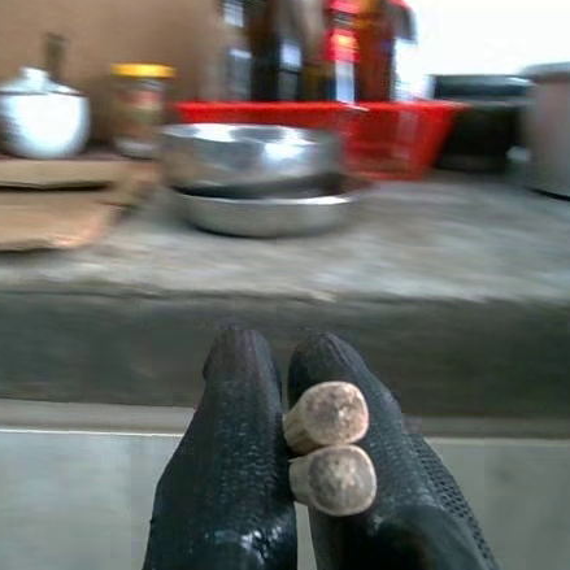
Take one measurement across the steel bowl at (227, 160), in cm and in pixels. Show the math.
Actual span ≈ 13.4 cm
Endpoints: (161, 160), (342, 160)
Span in the image = 342 − 161 = 181 px
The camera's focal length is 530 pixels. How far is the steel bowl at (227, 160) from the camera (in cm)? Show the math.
Distance from the camera = focal length × actual span ÷ span in the image = 530 × 13.4 ÷ 181 = 39.2 cm
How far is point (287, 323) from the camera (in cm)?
28.8
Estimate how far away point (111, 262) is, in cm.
32.7
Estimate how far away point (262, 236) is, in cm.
37.5
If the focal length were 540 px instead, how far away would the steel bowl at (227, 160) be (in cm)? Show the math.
Distance from the camera = focal length × actual span ÷ span in the image = 540 × 13.4 ÷ 181 = 40.0 cm
